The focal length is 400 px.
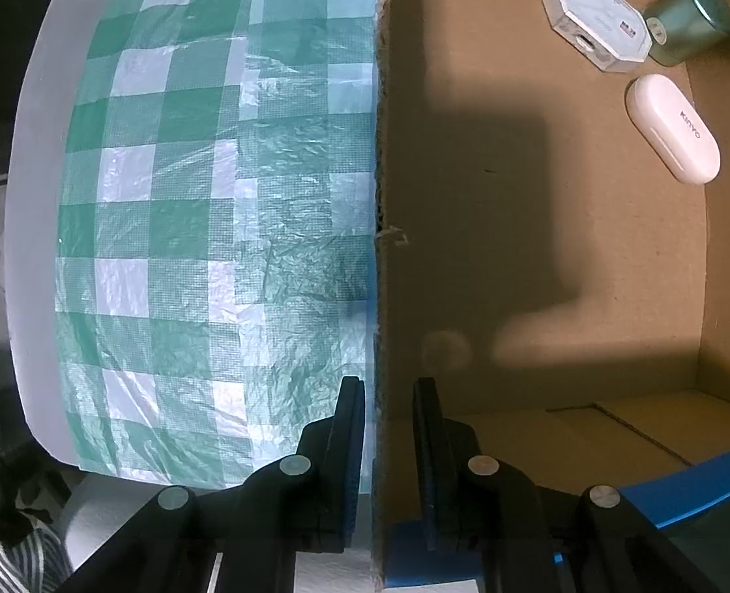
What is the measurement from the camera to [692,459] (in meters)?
0.11

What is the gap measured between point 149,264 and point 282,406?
0.10 m

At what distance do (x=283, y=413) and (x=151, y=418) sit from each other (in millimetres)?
76

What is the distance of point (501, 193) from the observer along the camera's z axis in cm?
18.0

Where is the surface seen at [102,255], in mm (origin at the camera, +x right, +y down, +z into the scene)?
(-139, -21, 178)

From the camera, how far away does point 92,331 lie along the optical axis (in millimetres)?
182

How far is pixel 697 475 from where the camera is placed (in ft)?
0.32

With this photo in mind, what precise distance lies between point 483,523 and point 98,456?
22.6 cm

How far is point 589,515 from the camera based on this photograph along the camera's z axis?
0.06 metres

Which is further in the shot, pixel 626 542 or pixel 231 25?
pixel 231 25

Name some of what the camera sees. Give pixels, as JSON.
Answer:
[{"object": "cardboard box", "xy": [386, 262]}]

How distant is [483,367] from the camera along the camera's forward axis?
187 millimetres

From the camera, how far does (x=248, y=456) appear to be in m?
0.19

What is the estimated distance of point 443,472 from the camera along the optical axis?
7.9cm

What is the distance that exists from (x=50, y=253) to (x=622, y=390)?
1.111ft

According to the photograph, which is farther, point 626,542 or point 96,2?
point 96,2

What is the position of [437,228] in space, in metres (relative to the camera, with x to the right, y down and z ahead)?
(0.033, -0.031, 0.181)
